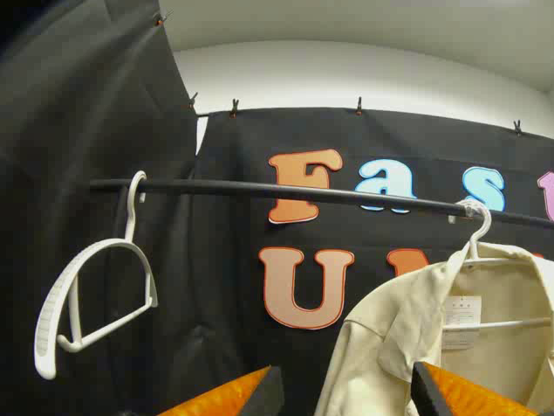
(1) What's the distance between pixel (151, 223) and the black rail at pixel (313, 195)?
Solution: 0.652 metres.
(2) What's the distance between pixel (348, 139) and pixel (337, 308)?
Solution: 0.720 metres.
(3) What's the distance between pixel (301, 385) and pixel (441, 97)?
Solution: 2.217 metres.
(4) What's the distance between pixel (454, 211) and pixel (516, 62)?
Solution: 2.747 metres.
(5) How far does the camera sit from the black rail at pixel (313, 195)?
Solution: 0.304 metres.
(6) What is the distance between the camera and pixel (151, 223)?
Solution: 0.793 metres.
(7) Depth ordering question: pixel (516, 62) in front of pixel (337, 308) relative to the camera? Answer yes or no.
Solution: No.
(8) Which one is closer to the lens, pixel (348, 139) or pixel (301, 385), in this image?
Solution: Pixel (301, 385).
